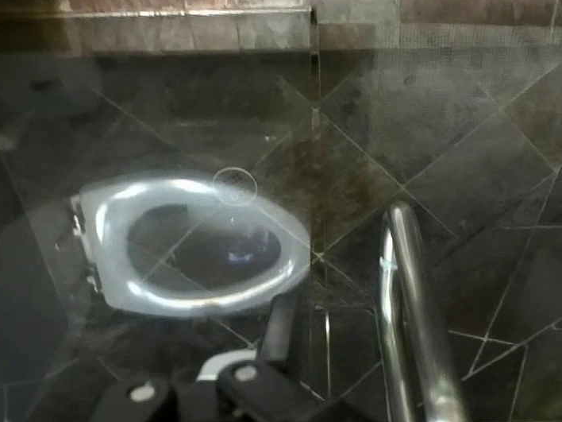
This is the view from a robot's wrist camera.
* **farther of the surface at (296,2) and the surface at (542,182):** the surface at (542,182)
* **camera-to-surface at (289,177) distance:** 1.44 m
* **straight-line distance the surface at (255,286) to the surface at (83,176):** 0.43 m
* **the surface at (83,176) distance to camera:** 1.20 m
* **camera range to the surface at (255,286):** 1.34 m
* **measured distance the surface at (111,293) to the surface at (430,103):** 0.81 m
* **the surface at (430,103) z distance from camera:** 1.31 m
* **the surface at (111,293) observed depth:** 1.26 m
